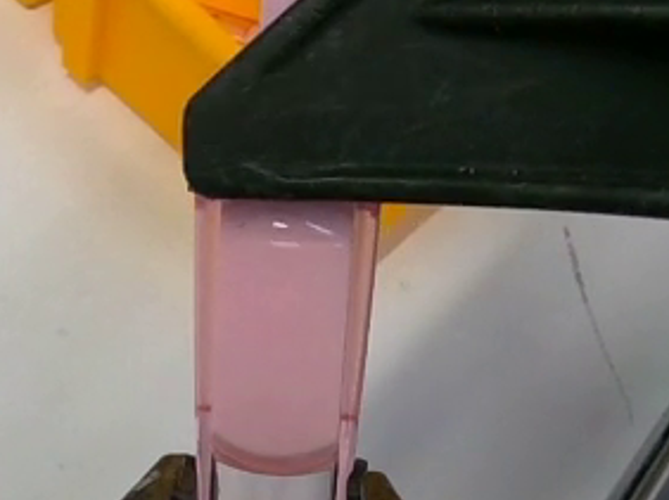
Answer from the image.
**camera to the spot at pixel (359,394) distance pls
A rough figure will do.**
14 cm

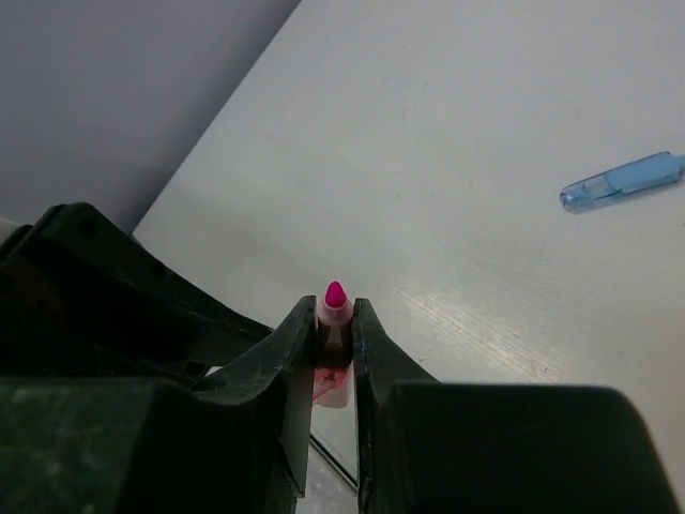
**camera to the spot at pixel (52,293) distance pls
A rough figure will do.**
16 cm

